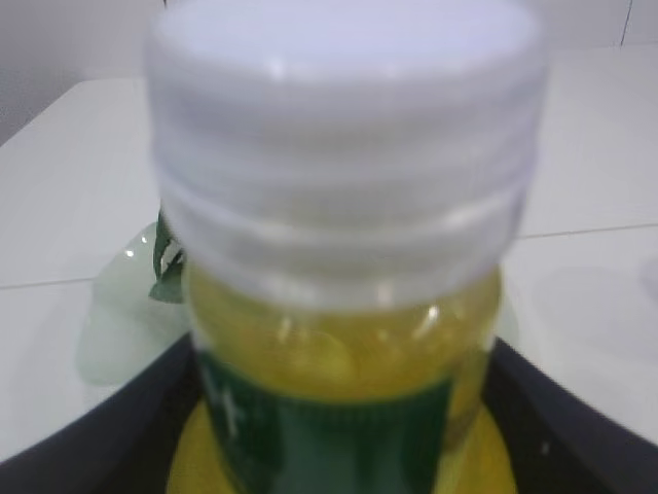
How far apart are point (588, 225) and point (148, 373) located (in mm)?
383

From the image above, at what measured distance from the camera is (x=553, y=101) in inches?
25.92

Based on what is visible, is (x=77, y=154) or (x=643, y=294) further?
(x=77, y=154)

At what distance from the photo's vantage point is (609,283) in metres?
0.33

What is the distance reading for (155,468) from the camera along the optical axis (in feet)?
0.28

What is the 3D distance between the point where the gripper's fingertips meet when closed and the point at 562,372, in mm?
198

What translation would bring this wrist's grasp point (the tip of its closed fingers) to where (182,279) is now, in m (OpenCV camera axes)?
(-0.081, -0.006, 0.151)

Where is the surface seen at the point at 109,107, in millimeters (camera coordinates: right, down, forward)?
(-309, -173, 716)

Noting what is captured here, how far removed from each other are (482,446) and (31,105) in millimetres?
956

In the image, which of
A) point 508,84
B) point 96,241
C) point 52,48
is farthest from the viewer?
point 52,48

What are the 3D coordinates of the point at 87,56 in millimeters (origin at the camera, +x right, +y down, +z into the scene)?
(-391, -282, 824)

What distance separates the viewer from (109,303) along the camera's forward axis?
10.13 inches

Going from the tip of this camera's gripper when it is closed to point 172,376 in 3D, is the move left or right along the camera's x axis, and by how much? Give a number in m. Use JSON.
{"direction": "left", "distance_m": 0.031}

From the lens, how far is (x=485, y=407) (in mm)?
102

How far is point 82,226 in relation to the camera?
16.85 inches

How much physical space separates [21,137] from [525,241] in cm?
58.9

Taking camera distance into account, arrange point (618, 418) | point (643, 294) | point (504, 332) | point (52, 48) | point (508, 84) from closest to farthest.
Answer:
point (618, 418)
point (504, 332)
point (643, 294)
point (508, 84)
point (52, 48)

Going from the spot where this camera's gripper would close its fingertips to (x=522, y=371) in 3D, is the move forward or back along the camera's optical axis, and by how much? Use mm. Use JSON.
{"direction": "back", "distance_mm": 24}

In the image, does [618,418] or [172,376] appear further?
[618,418]

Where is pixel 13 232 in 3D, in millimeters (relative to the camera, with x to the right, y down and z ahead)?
(-263, 1, 424)

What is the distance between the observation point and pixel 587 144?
20.99 inches

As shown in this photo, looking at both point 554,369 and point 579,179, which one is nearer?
point 554,369

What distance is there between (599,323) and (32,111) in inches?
35.57

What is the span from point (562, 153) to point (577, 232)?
0.16 meters

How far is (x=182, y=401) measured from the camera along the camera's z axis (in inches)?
3.80

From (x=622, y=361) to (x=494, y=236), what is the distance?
0.451 ft

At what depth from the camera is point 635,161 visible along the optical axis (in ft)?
1.62
